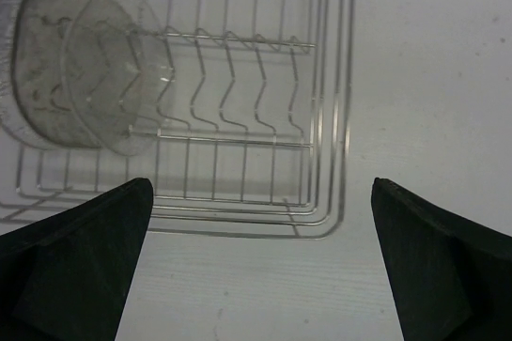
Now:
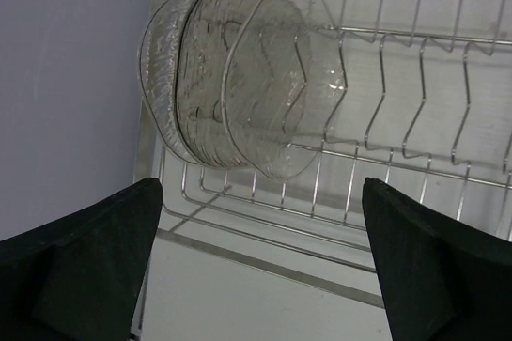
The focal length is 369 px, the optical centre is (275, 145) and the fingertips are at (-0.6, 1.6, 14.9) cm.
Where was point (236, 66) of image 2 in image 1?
[73, 48]
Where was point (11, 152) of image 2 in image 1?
out of view
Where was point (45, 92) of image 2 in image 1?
out of view
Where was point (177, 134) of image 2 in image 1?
[15, 114]
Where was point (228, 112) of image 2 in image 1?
[69, 92]
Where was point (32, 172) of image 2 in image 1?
out of view
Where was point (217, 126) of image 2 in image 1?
[58, 107]
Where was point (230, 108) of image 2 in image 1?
[70, 89]
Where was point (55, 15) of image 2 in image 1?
out of view
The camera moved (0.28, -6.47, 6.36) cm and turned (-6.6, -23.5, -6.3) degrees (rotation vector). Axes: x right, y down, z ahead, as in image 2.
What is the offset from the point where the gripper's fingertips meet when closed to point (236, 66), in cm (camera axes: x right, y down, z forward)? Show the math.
In image 1: (73, 48)
Lens distortion: small
Without the rotation = (73, 48) rotated by (6.6, 23.5, 6.3) degrees = (250, 3)
Disparity in y = 3 - 66 = -63 px
Pixels from centre = 3 - 145 = -142 px
Depth = (focal length * move down - pixels from centre * move ahead) / disparity = (369 * (-6.47) - (-142) * 6.36) / (-63) = (-2387.43 - (-903.12)) / (-63) = -1484.31 / (-63) = 23.6 cm
Right of the camera = (x - centre x) * depth / focal length = (236 - 275) * 23.6 / 369 = -2.5 cm
Down from the camera = (y - centre y) * depth / focal length = (66 - 145) * 23.6 / 369 = -5.1 cm
From the fingertips = (right, down, depth) - fingertips = (-2.5, -5.1, 23.6) - (-0.6, 1.6, 14.9) = (-1.9, -6.7, 8.7) cm
Between the fingers? no
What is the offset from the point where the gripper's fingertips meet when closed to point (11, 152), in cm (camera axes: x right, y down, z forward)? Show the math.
In image 1: out of view, so can't triangulate
Depth: about 29.9 cm
Right of the camera: about -21.7 cm
Down from the camera: about 0.6 cm
From the fingertips = (right, down, depth) - fingertips = (-21.7, 0.6, 29.9) - (-0.6, 1.6, 14.9) = (-21.1, -1.0, 15.0) cm
Between the fingers? no
